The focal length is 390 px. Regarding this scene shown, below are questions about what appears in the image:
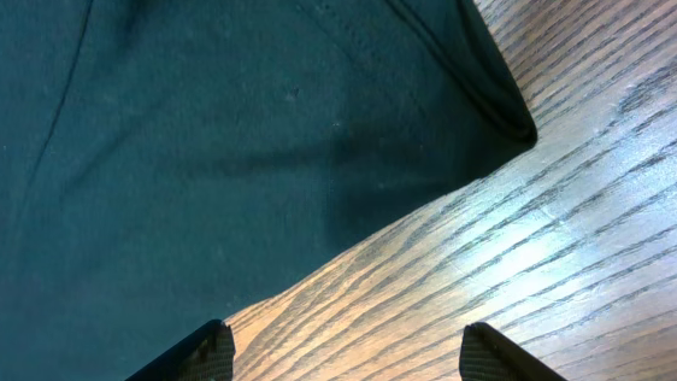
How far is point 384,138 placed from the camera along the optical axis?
0.421 ft

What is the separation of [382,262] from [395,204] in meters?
0.030

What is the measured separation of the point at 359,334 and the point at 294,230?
2.61 inches

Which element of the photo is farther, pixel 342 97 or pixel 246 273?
pixel 246 273

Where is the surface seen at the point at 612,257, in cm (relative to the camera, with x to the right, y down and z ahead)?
(9.3, 2.3, 12.9)

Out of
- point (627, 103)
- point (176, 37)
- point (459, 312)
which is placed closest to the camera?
point (627, 103)

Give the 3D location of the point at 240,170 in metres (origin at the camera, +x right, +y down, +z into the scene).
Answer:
(-0.038, -0.008, 0.152)

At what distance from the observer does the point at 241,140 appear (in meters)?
0.145

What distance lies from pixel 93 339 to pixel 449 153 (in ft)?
0.806

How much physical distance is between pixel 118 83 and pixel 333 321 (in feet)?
0.448

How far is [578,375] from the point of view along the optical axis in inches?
6.22

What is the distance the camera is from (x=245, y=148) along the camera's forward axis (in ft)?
0.479

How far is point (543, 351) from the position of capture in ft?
0.517

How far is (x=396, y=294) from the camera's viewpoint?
166 mm

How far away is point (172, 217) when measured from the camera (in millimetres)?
174

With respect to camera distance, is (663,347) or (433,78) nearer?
(433,78)

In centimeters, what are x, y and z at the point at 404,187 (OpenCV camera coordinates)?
(2.3, -0.1, 13.7)

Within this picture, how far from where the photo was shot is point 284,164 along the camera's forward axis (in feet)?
0.473

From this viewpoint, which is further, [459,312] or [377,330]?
[377,330]

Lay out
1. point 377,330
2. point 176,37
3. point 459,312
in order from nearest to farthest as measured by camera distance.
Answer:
point 176,37, point 459,312, point 377,330

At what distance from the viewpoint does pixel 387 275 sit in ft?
0.534

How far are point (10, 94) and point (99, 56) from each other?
0.059m

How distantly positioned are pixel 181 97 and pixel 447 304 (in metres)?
0.132
